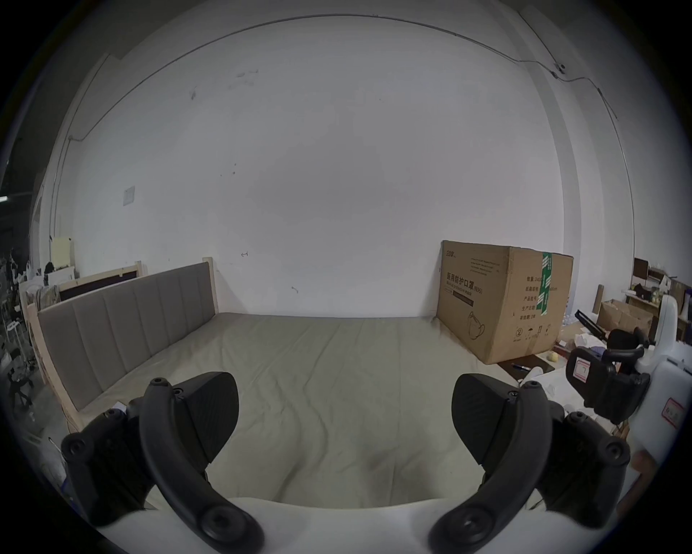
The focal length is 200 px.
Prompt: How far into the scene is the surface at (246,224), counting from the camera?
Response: 117.9 cm

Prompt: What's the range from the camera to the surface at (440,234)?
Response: 119.6 cm

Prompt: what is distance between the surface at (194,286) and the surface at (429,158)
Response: 165.2 cm

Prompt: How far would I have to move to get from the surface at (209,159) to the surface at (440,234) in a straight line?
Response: 167.0 cm

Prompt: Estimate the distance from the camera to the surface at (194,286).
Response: 100.1 cm

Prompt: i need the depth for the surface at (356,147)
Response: 109.5 cm

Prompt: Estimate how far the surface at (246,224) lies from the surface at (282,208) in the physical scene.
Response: 25.8 cm

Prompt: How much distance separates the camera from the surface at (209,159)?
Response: 108.1 cm

